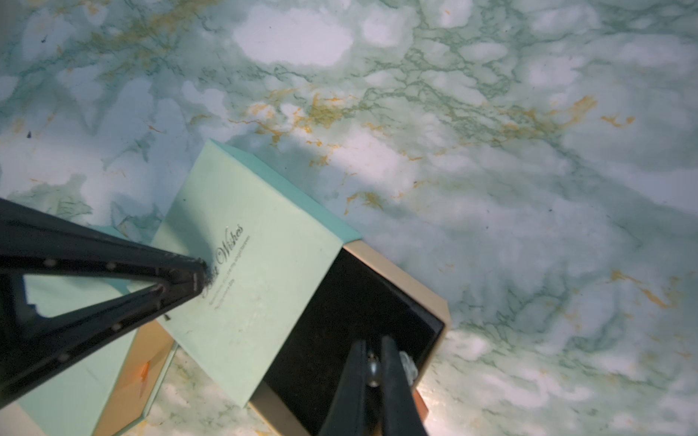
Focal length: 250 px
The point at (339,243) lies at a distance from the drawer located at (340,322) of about 1.3 in.
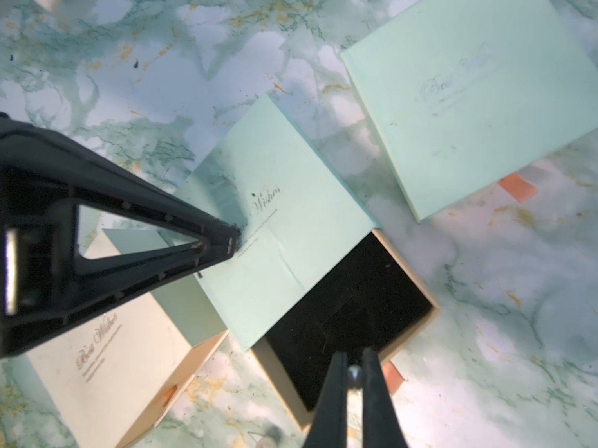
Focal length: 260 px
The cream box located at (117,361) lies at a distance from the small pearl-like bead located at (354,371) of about 6.0 in.
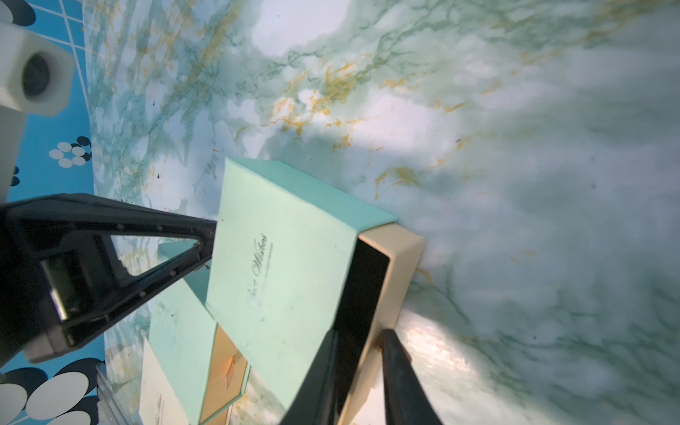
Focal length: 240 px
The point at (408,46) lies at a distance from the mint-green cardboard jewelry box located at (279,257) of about 4.2 in.
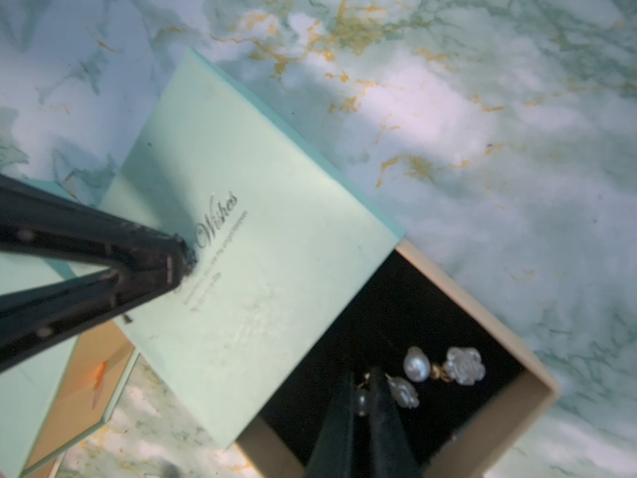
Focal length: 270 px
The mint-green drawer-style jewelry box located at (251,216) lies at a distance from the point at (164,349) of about 2.2 in.
